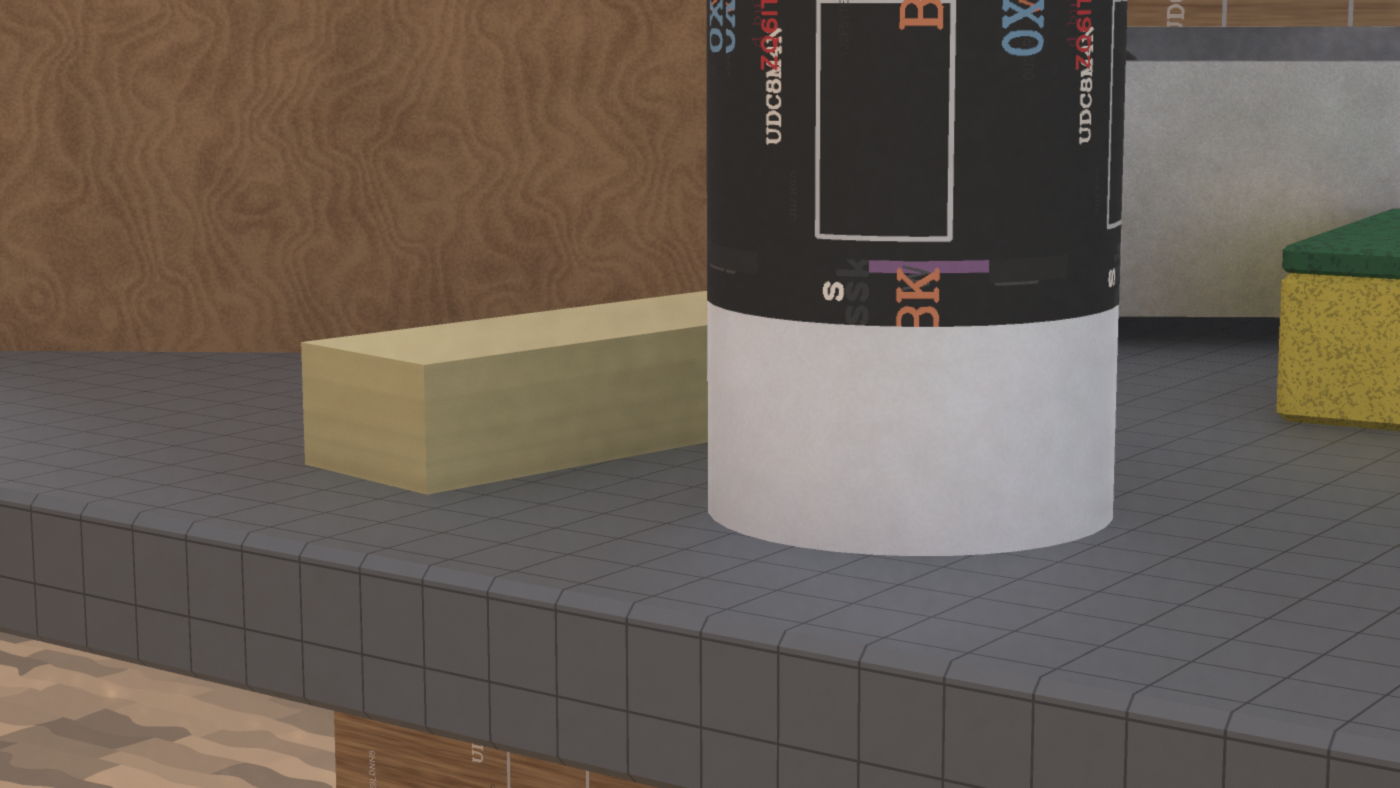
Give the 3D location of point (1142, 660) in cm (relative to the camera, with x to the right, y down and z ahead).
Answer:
(6.5, 3.9, 34.8)

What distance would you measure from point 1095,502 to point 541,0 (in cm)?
25.3

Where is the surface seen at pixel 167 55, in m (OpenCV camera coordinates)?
(-0.140, -0.089, 0.628)

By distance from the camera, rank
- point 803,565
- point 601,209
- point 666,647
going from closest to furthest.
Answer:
point 666,647, point 803,565, point 601,209

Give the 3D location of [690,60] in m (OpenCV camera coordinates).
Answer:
(-0.002, -0.087, 0.619)

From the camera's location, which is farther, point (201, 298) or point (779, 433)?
point (201, 298)

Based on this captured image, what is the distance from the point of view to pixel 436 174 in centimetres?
62.8

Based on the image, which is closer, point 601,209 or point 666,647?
point 666,647

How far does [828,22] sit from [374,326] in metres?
0.264

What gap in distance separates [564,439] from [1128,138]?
0.217 metres

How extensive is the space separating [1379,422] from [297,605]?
0.802 ft

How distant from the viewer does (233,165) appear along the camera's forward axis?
0.631 m

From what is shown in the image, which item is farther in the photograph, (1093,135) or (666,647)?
(1093,135)

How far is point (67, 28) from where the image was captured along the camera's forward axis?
0.628m

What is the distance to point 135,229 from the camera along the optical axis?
25.04 inches

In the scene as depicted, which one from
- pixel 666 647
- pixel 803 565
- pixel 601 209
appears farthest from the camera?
pixel 601 209

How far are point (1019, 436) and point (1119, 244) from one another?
1.72 inches

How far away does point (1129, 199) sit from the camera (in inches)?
24.95

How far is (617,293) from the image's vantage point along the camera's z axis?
631 millimetres

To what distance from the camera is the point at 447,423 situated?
0.463 meters

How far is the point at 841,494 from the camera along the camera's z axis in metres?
0.413

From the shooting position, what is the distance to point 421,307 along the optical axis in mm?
635

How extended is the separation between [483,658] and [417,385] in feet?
0.256
